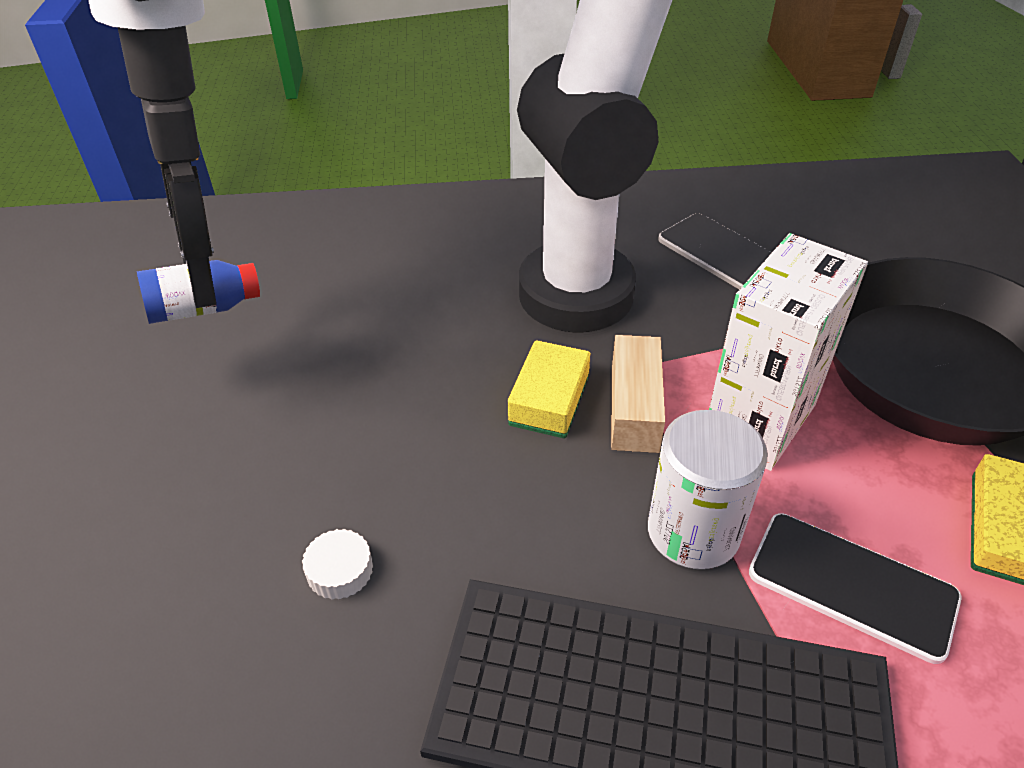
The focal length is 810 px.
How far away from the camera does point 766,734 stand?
531 millimetres

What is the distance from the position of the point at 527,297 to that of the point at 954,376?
1.370ft

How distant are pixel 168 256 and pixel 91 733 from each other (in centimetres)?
55.2

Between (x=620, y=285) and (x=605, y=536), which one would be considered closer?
(x=605, y=536)

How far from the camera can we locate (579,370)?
0.747m

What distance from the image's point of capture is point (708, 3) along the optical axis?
3.148 metres

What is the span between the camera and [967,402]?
0.751 metres

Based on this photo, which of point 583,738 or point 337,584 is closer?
point 583,738

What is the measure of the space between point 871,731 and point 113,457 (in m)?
0.640

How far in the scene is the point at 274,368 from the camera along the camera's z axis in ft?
2.635

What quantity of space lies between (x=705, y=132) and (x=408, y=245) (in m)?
1.756

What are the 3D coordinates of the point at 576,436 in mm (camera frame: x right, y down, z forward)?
(58, 47, 736)

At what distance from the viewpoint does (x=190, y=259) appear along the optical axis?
648 mm

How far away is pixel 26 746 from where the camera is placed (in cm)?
54.8

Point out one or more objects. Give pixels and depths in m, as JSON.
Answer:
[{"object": "sponge", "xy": [549, 389], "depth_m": 0.731}, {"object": "keyboard", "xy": [647, 692], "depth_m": 0.553}]

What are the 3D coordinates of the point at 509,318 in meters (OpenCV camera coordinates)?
(-0.003, -0.068, 0.852)

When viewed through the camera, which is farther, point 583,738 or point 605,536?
point 605,536

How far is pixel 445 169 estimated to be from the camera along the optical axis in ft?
7.583
